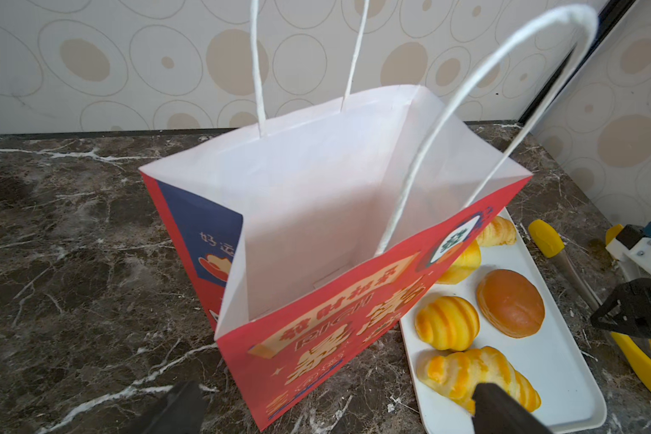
The croissant @ 454,373 on the left side of the tool? Answer: No.
How far forward must the end effector still travel before its fingertips draw level with the round brown bun @ 510,302? Use a full sentence. Answer: The axial distance from the jaws to the round brown bun @ 510,302 is 258 millimetres.
Check: the round brown bun @ 510,302 lies to the left of the end effector? Answer: No.
Please estimate how far the croissant @ 454,373 lies ahead of the gripper tips along its pointing axis. Use a full sentence. Answer: The forward distance from the fingertips along the gripper's pointing direction to the croissant @ 454,373 is 174 millimetres.
